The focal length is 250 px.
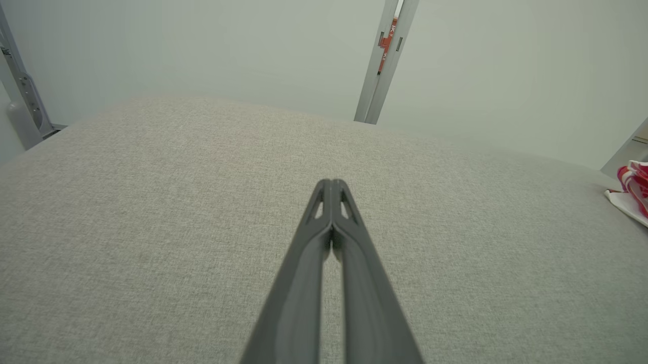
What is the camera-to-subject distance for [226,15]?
2.031ft

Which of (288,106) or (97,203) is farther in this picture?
(288,106)

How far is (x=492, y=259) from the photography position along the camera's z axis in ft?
0.776

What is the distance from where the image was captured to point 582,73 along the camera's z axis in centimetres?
70.7

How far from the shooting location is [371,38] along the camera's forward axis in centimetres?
65.5

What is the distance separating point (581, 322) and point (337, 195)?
0.904ft

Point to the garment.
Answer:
(632, 189)

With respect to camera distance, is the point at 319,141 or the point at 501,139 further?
the point at 501,139

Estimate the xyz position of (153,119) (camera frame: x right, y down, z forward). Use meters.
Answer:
(-0.235, -0.076, 0.339)

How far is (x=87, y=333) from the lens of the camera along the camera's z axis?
140 millimetres

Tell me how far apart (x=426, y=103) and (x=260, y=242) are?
0.720m

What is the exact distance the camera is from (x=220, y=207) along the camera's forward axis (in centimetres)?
22.7

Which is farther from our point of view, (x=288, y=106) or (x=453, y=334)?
(x=288, y=106)

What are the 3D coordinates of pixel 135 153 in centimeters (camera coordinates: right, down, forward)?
(-20.9, -2.3, 27.1)

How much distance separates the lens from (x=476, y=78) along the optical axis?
0.716 metres

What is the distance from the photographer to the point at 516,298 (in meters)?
0.208

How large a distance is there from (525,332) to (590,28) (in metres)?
0.909

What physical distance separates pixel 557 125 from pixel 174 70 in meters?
1.223
